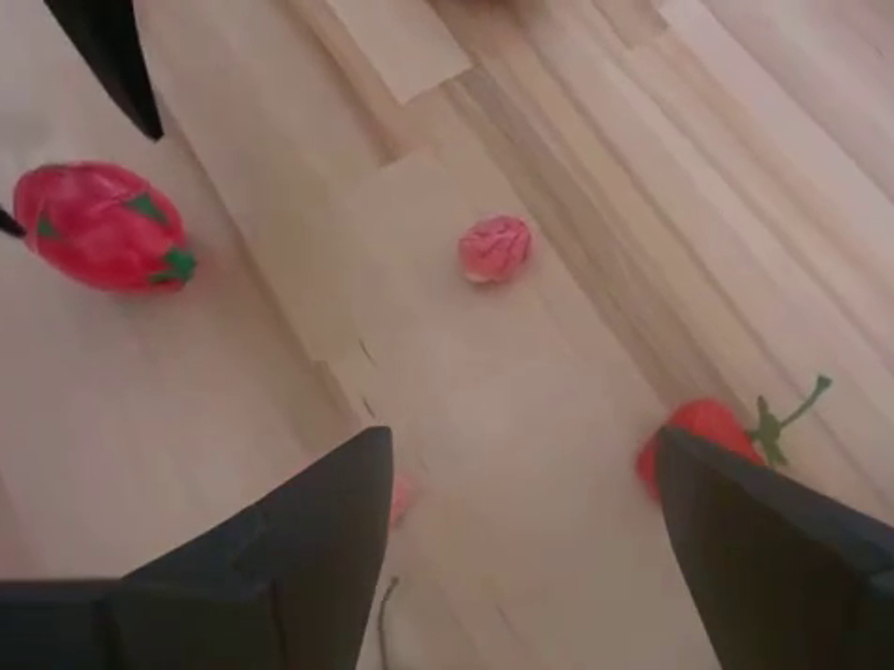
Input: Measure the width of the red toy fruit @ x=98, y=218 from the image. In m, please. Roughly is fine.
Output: approx. 0.05 m
